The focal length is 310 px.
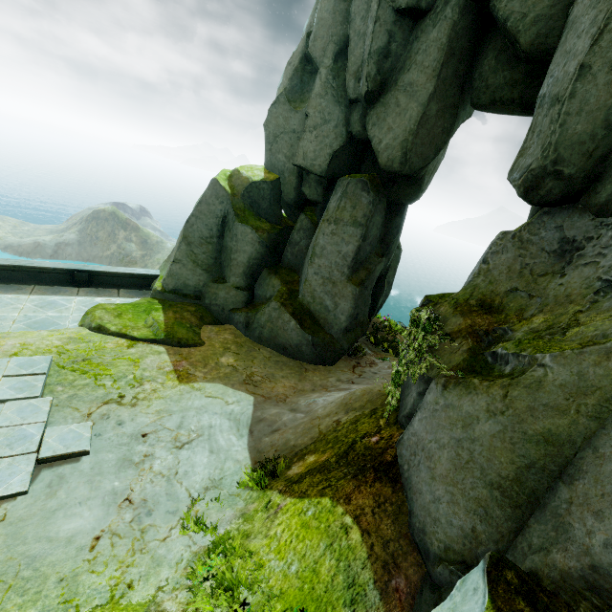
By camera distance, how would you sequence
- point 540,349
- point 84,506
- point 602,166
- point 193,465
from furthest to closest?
point 193,465 → point 84,506 → point 602,166 → point 540,349

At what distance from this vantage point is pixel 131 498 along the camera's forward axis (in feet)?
18.6

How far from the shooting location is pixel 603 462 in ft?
9.07

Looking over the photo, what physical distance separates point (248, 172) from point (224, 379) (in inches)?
355

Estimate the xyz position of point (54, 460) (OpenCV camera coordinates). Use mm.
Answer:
(-4828, 2959, 5863)

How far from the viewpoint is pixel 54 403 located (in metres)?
7.07

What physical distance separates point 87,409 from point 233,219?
8.34 metres

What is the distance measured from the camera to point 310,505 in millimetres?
4746

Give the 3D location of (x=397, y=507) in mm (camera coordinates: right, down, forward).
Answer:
(1306, 2878, 4375)

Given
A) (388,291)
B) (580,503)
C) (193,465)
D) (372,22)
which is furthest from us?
(388,291)

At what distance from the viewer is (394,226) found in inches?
459

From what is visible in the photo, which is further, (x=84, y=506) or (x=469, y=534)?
(x=84, y=506)

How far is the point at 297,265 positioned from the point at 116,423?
28.2ft

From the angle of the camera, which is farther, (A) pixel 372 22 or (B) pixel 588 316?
(A) pixel 372 22

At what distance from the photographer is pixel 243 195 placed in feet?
42.8

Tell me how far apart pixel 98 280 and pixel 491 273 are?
50.3 feet

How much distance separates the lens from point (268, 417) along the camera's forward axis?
7.93m

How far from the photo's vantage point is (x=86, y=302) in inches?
496

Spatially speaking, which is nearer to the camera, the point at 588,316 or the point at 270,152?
the point at 588,316

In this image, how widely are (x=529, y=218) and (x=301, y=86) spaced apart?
9.68m

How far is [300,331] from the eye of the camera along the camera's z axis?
11.0 metres

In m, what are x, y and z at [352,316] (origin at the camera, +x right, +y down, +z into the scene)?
(1.69, 0.37, 11.15)

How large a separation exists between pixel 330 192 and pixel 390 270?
519cm
